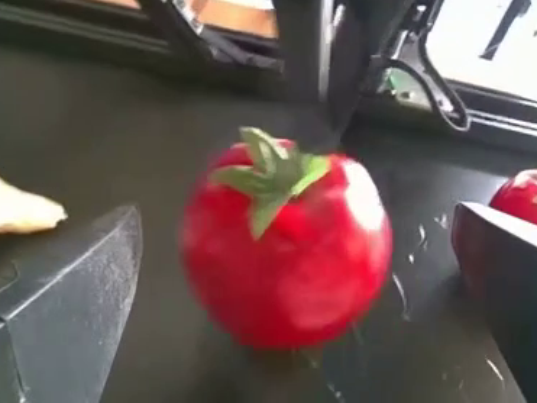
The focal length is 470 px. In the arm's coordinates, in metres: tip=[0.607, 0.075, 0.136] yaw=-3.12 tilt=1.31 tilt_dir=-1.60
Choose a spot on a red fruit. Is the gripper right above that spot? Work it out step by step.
Red fruit: pixel (287, 229)
Where the gripper would land: (266, 335)
Offset right in the picture ≈ 0.000 m
Offset up in the picture ≈ 0.018 m
Picture right, in the arm's axes = (cos(yaw), sin(yaw)) = (cos(-3.12), sin(-3.12)) = (-1.000, -0.022)
Picture up, in the arm's axes = (-sin(yaw), cos(yaw)) = (0.022, -1.000)
Move = offset right * picture right + offset up * picture up = 0.000 * (-1.000, -0.022) + 0.018 * (0.022, -1.000) = (0.000, -0.018) m
Target = tip + move = (0.607, 0.075) + (0.000, -0.018) = (0.607, 0.057) m
Length of the move = sqrt(0.000^2 + (-0.018)^2) = 0.018 m
Lined up (within 0.02 m)? 0.018 < 0.02, so yes
